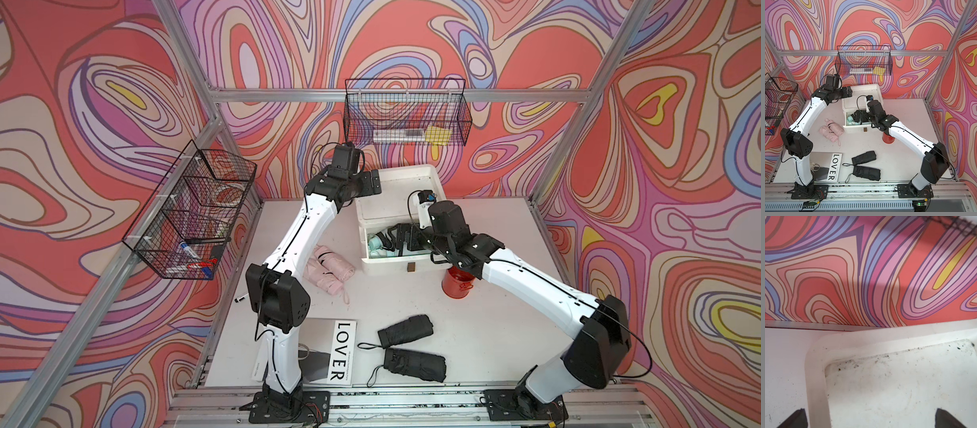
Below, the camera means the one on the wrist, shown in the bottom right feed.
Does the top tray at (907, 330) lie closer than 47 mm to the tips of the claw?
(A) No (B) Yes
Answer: (A)
